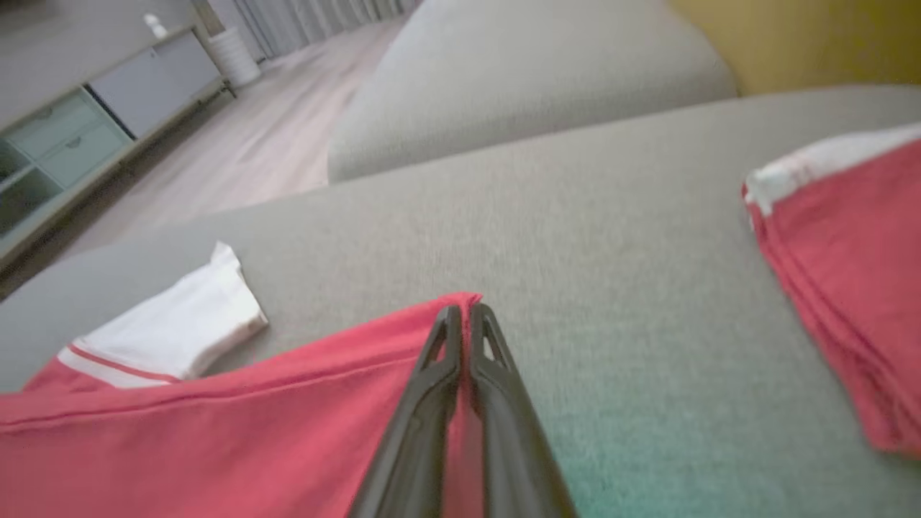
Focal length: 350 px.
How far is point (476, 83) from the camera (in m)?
0.461
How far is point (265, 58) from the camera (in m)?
3.267
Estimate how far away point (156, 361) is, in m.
0.200
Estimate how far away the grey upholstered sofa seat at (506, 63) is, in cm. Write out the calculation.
Physical span ≈ 48.8 cm
Edge pixels: (355, 96), (689, 24)
Apparent span = √((689 − 355)² + (96 − 24)²) = 342 px
Distance from the camera = focal length × physical span / apparent span = 350 × 48.8 / 342 = 49.9 cm
